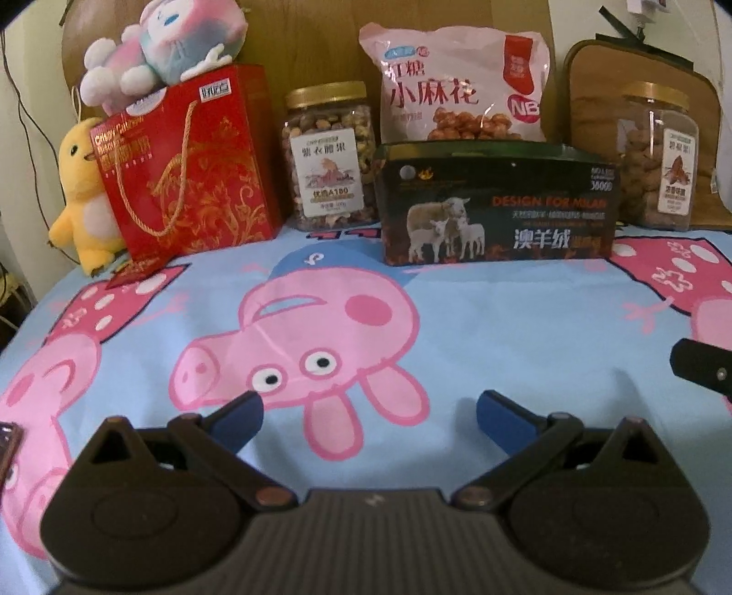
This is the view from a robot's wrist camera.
Query: What's the depth of the spot at (154,360) in this frame?
A) 16.6 inches
B) 7.8 inches
Result: B) 7.8 inches
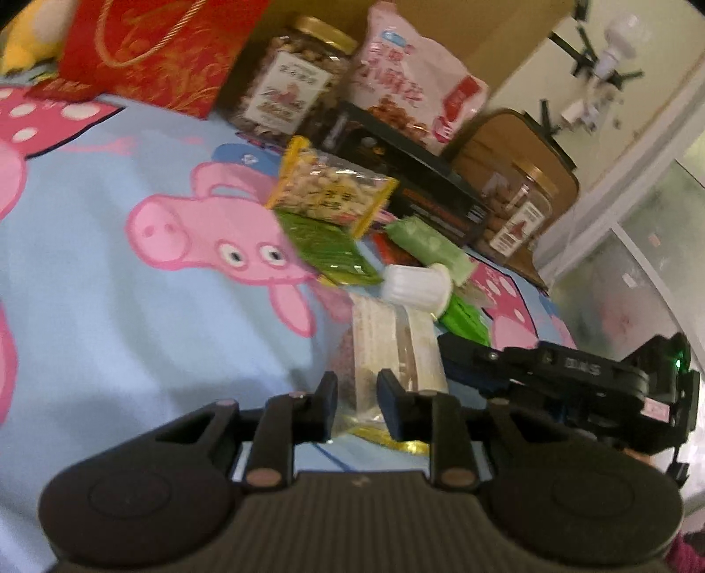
Query: What's the depth of the pink bag near (409,83) in this frame?
A) 14.1 inches
B) 55.8 inches
C) 28.0 inches
Result: A) 14.1 inches
